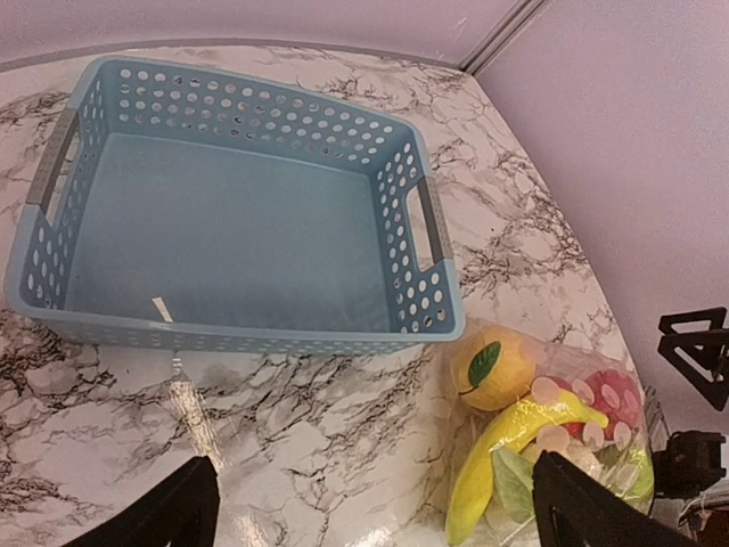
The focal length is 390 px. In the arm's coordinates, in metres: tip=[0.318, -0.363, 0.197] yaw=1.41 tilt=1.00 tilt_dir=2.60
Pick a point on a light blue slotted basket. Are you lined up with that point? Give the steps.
Light blue slotted basket: pixel (231, 217)
Spot straight below the gripper: (244, 467)
Error right in the image: about -0.034 m
Error up in the image: about 0.196 m
Image right, in the arm's axes = (cos(yaw), sin(yaw)) = (cos(1.41), sin(1.41)) = (0.160, 0.987)
Image up, in the arm's axes = (-sin(yaw), cos(yaw)) = (-0.987, 0.160)
Move = error right * image right + error up * image up = -0.034 * (0.160, 0.987) + 0.196 * (-0.987, 0.160) = (-0.199, -0.002) m
Target = tip + move = (0.318, -0.363) + (-0.199, -0.002) = (0.119, -0.365) m
Distance to move = sqrt((-0.199)^2 + (-0.002)^2) = 0.199 m
Lined up (within 0.02 m)? 0.199 >= 0.02, so no
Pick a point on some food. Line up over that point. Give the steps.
Food: pixel (492, 364)
Spot straight below the gripper: (244, 467)
Error right in the image: about 0.176 m
Error up in the image: about 0.080 m
Image right, in the arm's axes = (cos(yaw), sin(yaw)) = (cos(1.41), sin(1.41)) = (0.160, 0.987)
Image up, in the arm's axes = (-sin(yaw), cos(yaw)) = (-0.987, 0.160)
Move = error right * image right + error up * image up = 0.176 * (0.160, 0.987) + 0.080 * (-0.987, 0.160) = (-0.051, 0.187) m
Target = tip + move = (0.318, -0.363) + (-0.051, 0.187) = (0.267, -0.176) m
Distance to move = sqrt((-0.051)^2 + 0.187^2) = 0.194 m
Lined up to begin with (within 0.02 m)? 0.194 >= 0.02, so no
